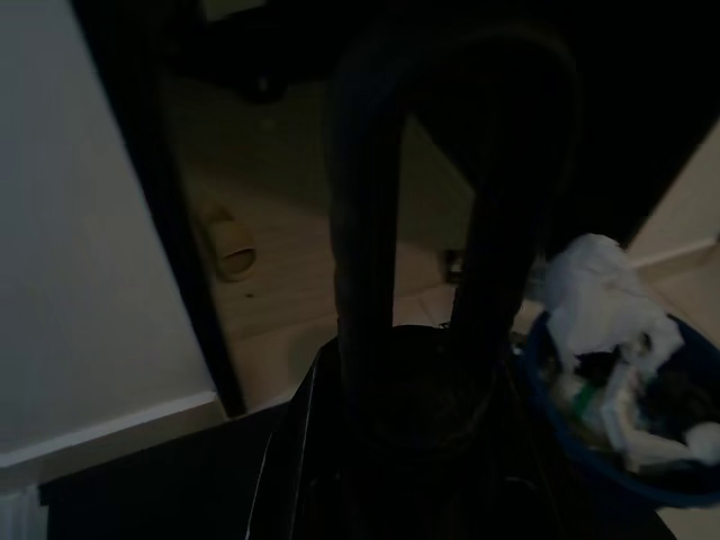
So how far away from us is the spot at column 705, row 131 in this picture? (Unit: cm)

68.3 centimetres.

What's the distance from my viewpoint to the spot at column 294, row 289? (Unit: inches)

36.9 inches.

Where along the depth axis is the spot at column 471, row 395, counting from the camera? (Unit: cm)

6.7 centimetres.

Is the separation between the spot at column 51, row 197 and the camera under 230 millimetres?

Nope.

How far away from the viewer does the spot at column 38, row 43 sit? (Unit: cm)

31.1 centimetres.

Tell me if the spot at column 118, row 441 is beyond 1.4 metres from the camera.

Nope.

